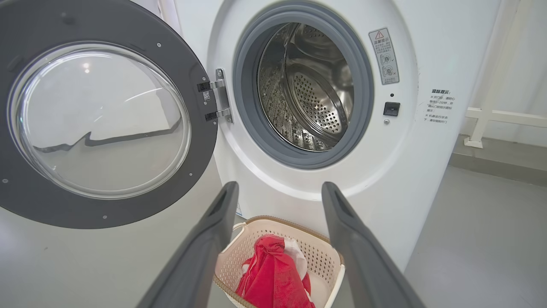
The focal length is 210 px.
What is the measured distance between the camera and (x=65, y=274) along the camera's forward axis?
0.636m

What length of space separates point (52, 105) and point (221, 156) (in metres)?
0.404

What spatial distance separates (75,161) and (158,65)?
0.236 m

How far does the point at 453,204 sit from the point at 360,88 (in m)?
0.721

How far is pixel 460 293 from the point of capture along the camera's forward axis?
481 mm

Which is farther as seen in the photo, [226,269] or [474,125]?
[474,125]

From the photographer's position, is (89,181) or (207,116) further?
(207,116)

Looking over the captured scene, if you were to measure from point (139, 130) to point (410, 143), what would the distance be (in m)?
0.500

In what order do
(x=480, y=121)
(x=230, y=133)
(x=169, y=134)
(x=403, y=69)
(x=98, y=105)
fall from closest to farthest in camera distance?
(x=403, y=69) < (x=98, y=105) < (x=169, y=134) < (x=230, y=133) < (x=480, y=121)

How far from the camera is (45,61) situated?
1.035 feet

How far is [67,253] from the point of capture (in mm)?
710

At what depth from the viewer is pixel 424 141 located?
315mm

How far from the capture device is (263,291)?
435 millimetres

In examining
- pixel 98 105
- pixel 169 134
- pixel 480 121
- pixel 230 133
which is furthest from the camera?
pixel 480 121

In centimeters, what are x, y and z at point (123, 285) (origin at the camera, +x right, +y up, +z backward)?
(-42.5, -38.3, -58.7)

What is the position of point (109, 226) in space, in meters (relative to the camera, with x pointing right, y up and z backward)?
(-0.357, -0.162, -0.453)

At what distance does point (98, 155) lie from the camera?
392mm

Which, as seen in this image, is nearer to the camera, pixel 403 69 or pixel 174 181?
pixel 403 69

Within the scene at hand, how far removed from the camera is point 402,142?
0.342 m

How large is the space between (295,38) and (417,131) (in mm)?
501

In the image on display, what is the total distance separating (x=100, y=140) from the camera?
386 millimetres

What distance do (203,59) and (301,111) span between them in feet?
1.336

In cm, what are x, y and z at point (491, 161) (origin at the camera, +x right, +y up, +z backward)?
(94.7, -3.8, -86.1)
